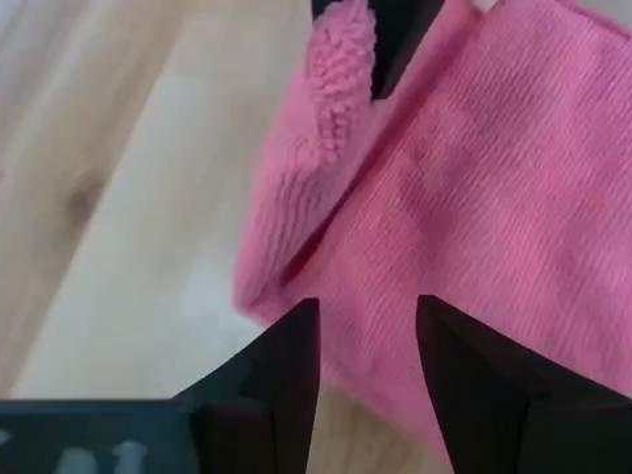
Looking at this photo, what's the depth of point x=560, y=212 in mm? 135 millimetres
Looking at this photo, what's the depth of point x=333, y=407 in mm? 132 millimetres
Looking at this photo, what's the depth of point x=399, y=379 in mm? 127 millimetres
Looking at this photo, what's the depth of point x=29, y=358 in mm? 146 millimetres
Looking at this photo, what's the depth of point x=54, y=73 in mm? 180 millimetres
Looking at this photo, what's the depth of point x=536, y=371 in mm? 64 millimetres
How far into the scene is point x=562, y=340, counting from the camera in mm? 124 millimetres
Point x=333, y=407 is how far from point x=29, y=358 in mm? 104 millimetres
